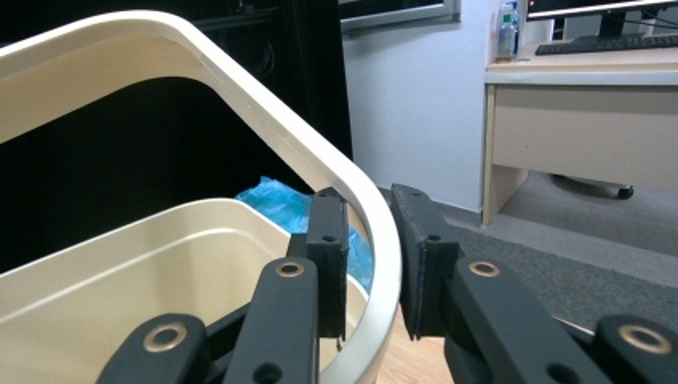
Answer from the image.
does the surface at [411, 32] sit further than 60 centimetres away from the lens Yes.
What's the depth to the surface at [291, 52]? 149.4 centimetres.
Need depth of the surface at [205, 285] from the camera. 23.5 centimetres.
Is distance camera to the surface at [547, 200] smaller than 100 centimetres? No.
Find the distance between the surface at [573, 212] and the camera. 161.6 centimetres.
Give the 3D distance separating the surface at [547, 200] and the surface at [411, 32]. 106.2 centimetres.
